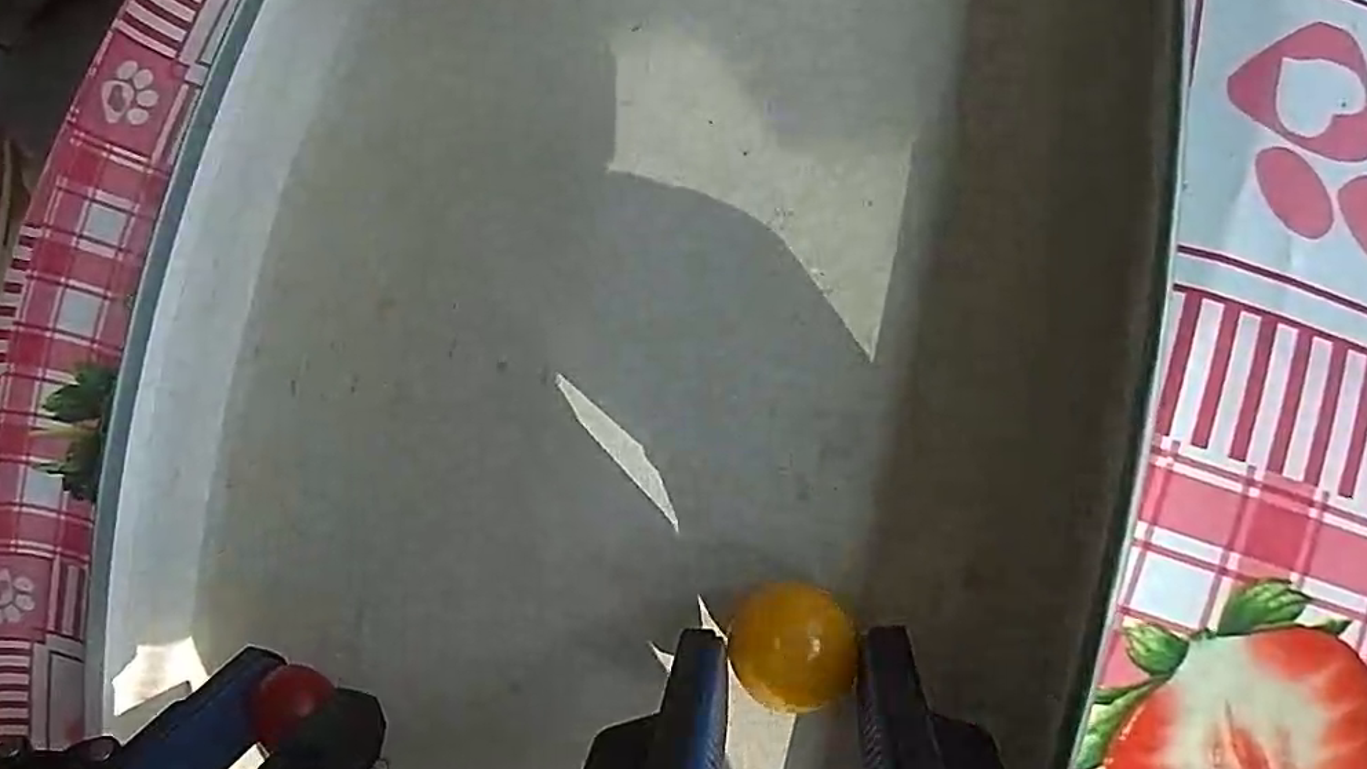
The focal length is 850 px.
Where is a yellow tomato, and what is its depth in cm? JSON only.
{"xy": [795, 649], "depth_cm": 11.8}
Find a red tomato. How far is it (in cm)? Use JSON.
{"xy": [291, 693], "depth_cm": 14.8}
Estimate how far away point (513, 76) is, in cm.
16.5
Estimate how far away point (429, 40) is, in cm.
17.6
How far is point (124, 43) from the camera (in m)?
0.158
